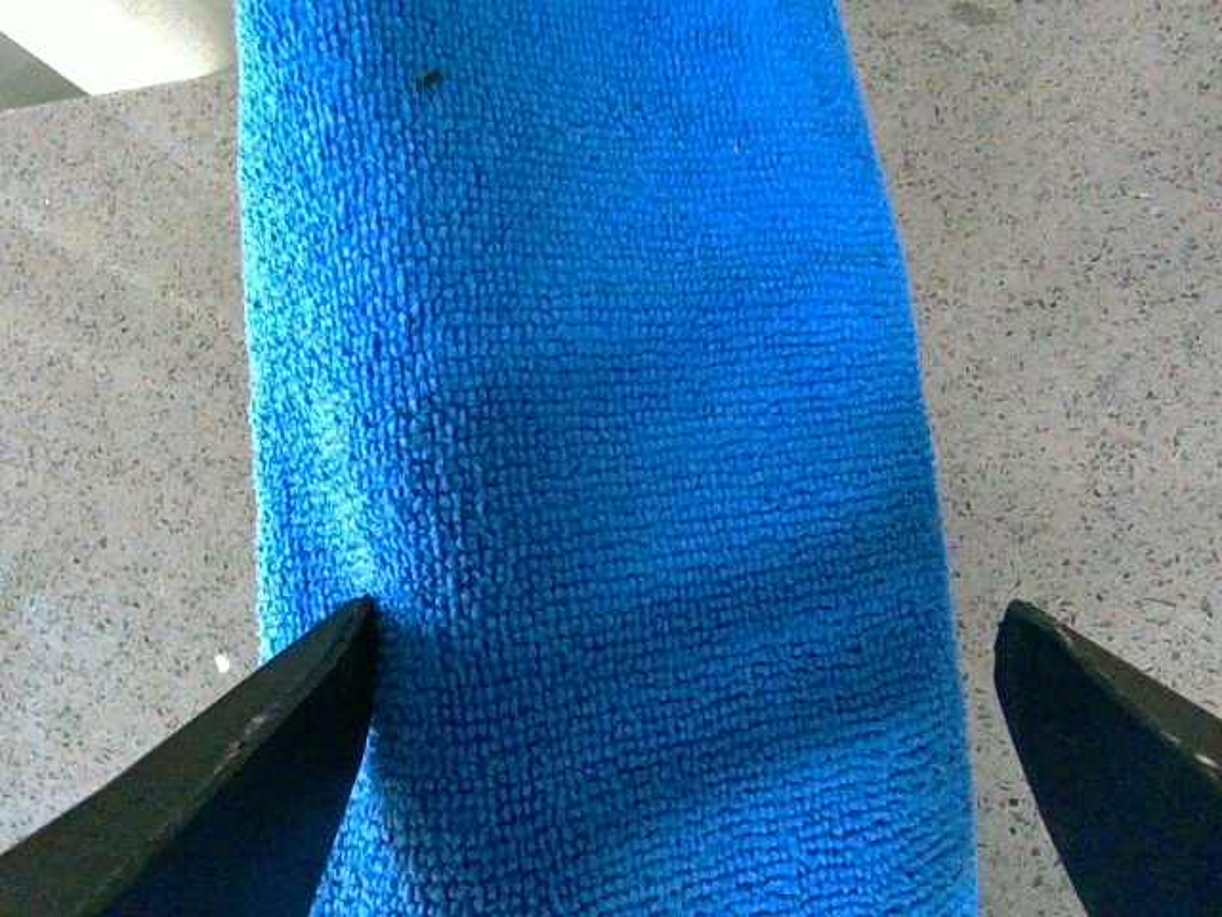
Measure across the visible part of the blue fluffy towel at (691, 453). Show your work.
Physical span: about 9.9 cm
Edges: (256, 473), (929, 443)
Apparent span = sqrt((929 - 256)^2 + (473 - 443)^2) = 674 px
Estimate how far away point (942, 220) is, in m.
0.262
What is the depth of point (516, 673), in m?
0.094
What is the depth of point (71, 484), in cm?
31.3
